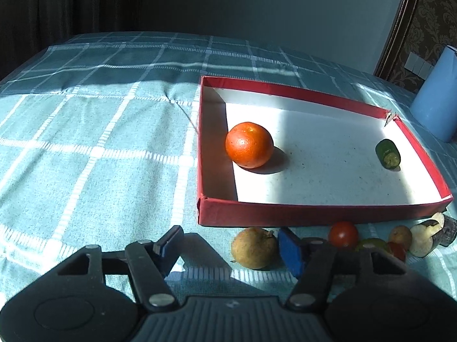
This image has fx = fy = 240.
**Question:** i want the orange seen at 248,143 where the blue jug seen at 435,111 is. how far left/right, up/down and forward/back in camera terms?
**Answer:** right by 0.477 metres, then up by 0.124 metres, then forward by 0.210 metres

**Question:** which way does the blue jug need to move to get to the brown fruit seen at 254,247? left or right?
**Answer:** left

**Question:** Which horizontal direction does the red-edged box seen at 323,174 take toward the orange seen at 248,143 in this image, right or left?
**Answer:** left

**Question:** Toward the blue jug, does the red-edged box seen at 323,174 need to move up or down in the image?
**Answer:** up

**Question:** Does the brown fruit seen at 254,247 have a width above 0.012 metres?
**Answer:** yes

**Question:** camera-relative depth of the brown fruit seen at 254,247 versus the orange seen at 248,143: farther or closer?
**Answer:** closer

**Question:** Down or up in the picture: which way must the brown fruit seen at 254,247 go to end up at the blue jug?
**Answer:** up

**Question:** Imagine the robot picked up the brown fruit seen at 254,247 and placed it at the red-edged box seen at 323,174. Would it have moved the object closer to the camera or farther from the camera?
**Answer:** farther

